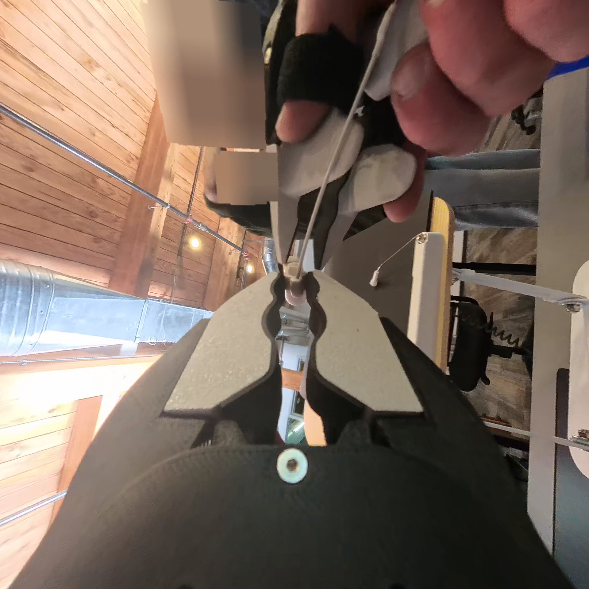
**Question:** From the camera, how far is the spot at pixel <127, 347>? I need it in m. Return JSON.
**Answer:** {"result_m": 2.17}

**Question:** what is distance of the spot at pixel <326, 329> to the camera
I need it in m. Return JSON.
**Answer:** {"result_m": 0.09}

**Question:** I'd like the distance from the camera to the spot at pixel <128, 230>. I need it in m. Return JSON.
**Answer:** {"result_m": 2.37}

